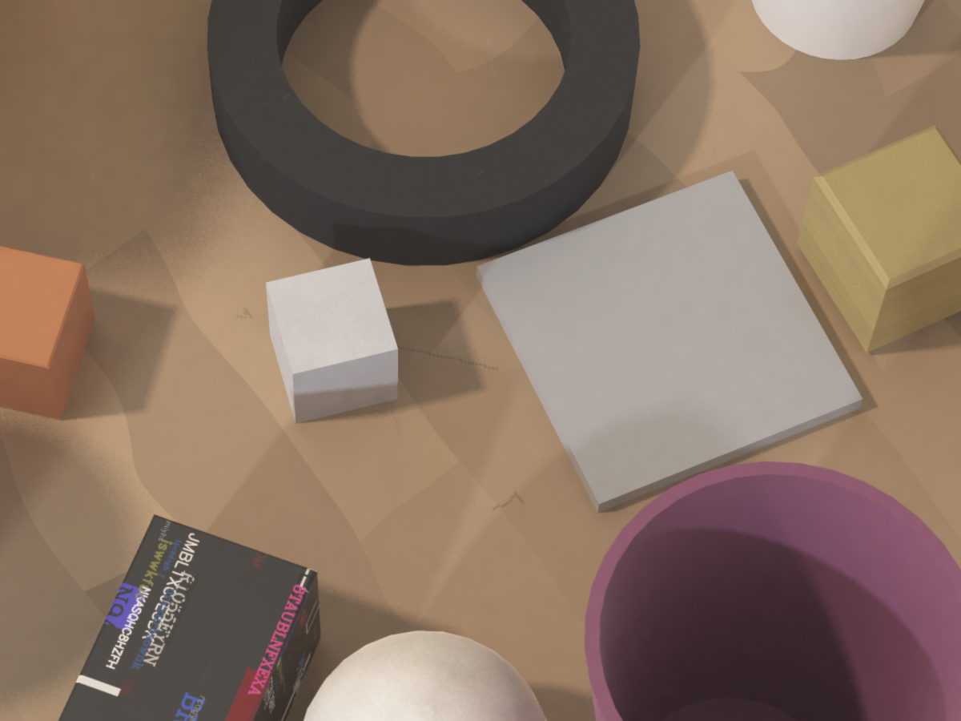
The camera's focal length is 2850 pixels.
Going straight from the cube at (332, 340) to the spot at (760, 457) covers 11 centimeters.
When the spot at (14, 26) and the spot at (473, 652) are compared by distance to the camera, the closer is the spot at (473, 652).
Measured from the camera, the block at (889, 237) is 69 centimeters away.
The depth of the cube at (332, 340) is 69 centimeters.
